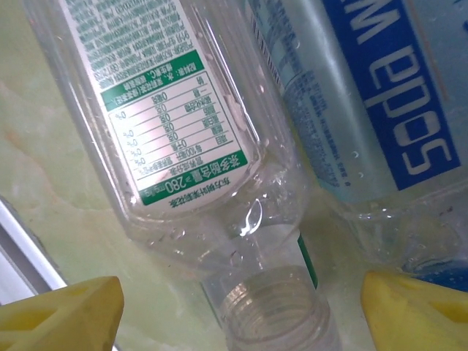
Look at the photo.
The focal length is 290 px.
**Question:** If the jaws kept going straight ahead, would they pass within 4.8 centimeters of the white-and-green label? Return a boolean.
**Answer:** False

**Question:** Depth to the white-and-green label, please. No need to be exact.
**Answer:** Around 7 centimeters.

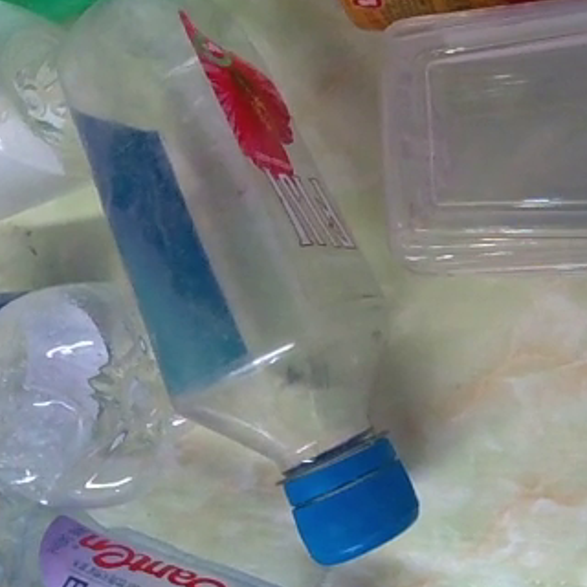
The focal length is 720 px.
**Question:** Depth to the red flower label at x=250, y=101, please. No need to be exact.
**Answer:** Around 19 centimeters.

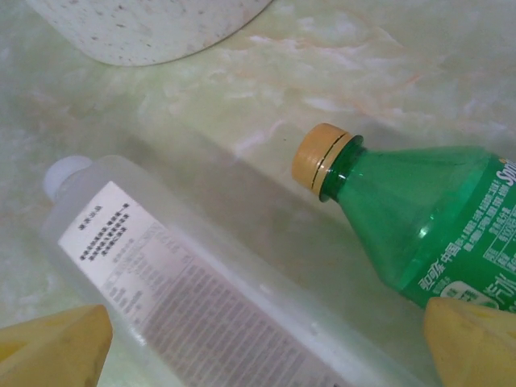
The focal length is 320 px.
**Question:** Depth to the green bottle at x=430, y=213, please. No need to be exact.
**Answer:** Around 10 centimeters.

